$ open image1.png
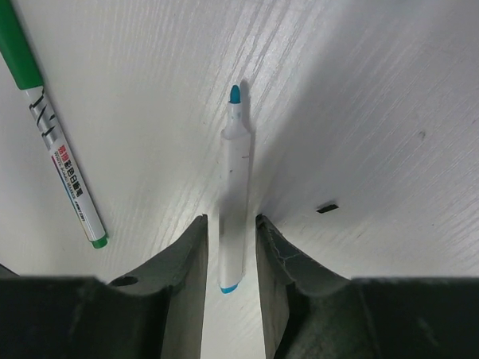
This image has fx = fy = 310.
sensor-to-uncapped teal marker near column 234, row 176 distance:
5.4 inches
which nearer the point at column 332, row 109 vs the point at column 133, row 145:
The point at column 332, row 109
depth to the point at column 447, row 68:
3.9 inches
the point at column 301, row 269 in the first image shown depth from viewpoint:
3.3 inches
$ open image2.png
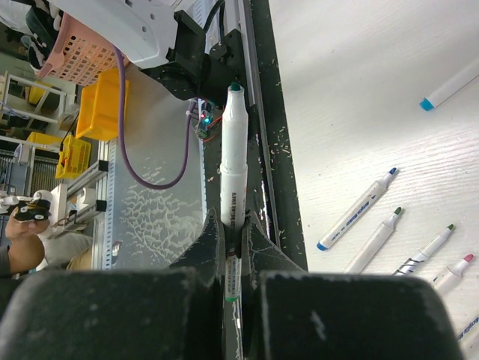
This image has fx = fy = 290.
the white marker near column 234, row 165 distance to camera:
4.3 inches
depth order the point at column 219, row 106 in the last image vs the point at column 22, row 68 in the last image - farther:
The point at column 22, row 68 in the last image
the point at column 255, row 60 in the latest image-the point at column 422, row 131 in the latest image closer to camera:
The point at column 422, row 131 in the latest image
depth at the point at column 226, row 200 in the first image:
5.8 inches
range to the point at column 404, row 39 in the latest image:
11.5 inches
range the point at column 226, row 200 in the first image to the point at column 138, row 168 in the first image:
2.0 inches
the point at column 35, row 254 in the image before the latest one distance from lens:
9.5 inches
